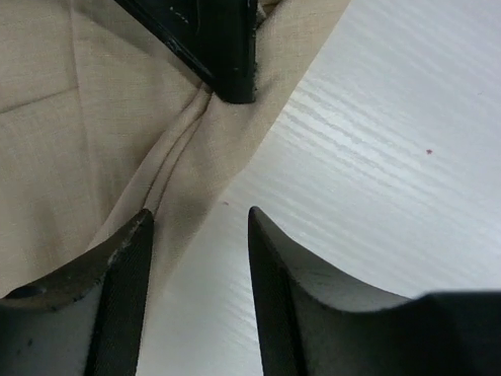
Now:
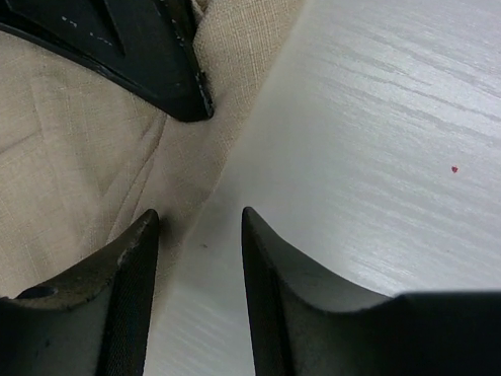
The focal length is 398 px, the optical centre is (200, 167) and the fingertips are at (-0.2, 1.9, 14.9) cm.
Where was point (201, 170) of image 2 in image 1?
[242, 146]
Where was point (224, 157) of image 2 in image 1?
[261, 137]
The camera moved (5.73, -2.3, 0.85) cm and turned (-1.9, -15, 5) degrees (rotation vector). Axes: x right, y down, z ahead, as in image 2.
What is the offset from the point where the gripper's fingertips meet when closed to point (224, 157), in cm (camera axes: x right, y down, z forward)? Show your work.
Same point in image 1: (261, 137)
Lens distortion: small
With the camera's turn undone = (261, 137) rotated by (1.9, 15, -5) degrees = (371, 110)
Parallax in x = 371 - 224 = 147 px
Pixels from centre = 371 - 200 = 171 px
Depth = (focal length · move right - pixels from centre · move ahead) / parallax = (398 · 5.73 - 171 · 0.85) / 147 = (2280.54 - 145.35) / 147 = 2135.19 / 147 = 14.5 cm
Right of the camera = (x - centre x) · depth / focal length = (224 - 200) · 14.5 / 398 = 0.9 cm
Down from the camera = (y - centre y) · depth / focal length = (157 - 167) · 14.5 / 398 = -0.4 cm
From the fingertips = (right, down, depth) - fingertips = (0.9, -0.4, 14.5) - (-0.2, 1.9, 14.9) = (1.1, -2.3, -0.4) cm
Between the fingers? maybe
